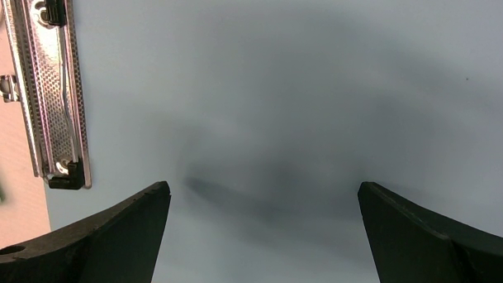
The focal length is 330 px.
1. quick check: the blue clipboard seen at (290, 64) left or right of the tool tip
Hmm, right.
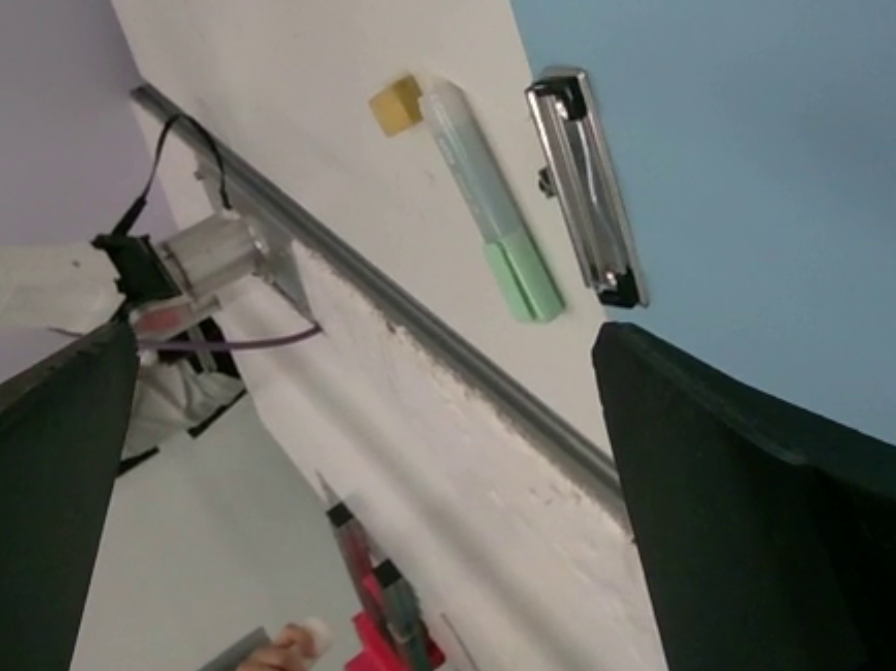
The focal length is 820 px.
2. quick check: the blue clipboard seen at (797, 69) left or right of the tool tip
Hmm, right.
